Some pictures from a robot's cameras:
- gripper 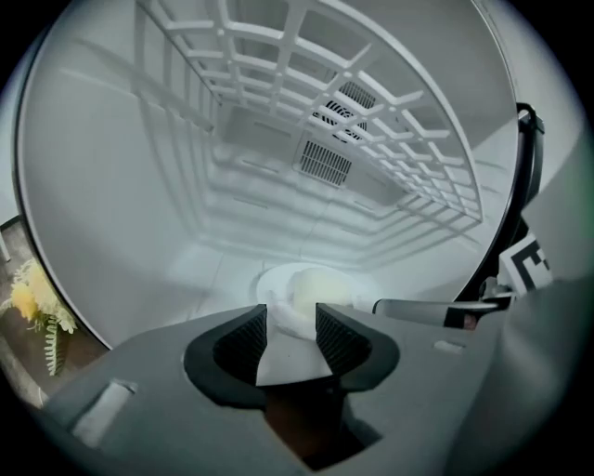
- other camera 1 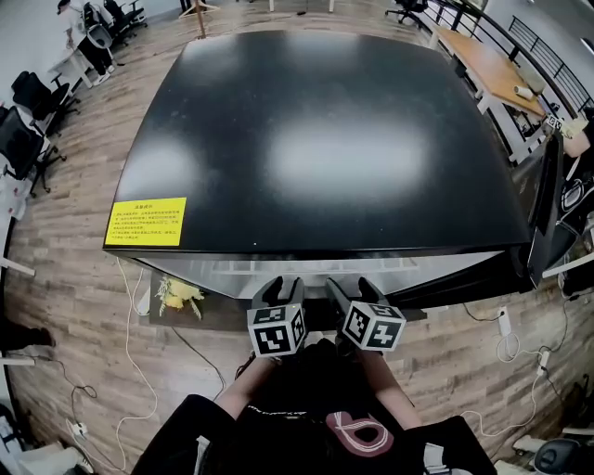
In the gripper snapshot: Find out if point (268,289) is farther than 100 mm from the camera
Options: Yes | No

Yes

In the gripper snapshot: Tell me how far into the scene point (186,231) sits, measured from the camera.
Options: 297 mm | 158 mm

158 mm

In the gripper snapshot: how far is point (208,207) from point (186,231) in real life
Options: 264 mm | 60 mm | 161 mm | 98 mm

60 mm

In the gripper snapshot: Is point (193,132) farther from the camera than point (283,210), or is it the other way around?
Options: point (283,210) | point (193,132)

point (283,210)

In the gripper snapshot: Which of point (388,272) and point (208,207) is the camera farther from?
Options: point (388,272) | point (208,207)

point (388,272)

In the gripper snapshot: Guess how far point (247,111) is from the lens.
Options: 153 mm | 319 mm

153 mm

